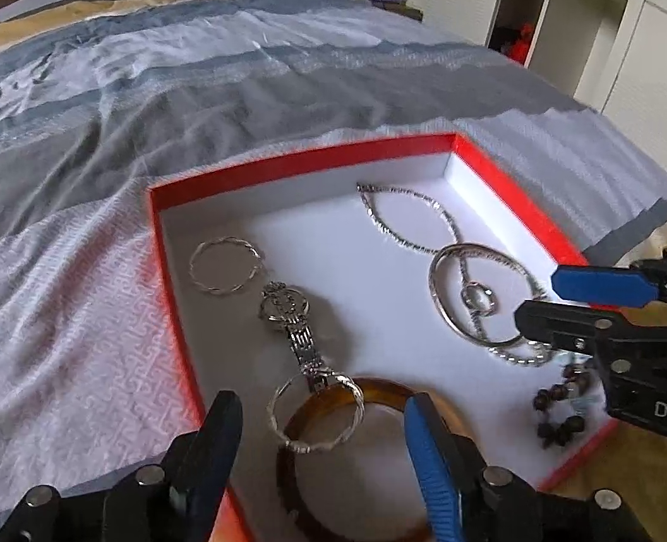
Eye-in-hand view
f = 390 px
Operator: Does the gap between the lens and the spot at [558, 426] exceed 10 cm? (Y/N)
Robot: Y
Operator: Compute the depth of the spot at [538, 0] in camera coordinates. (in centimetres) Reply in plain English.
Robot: The spot at [538, 0] sits 117.5 cm from the camera.
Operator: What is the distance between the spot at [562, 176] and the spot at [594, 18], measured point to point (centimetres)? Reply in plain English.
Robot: Straight-line distance, the spot at [562, 176] to the spot at [594, 18]: 158.0 cm.
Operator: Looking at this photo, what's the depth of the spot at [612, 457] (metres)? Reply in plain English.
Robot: From the lens, the spot at [612, 457] is about 0.149 m away.
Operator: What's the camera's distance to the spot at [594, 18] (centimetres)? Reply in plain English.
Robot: Looking through the camera, the spot at [594, 18] is about 111.9 cm away.
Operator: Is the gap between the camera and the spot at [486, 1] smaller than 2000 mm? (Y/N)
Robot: Y
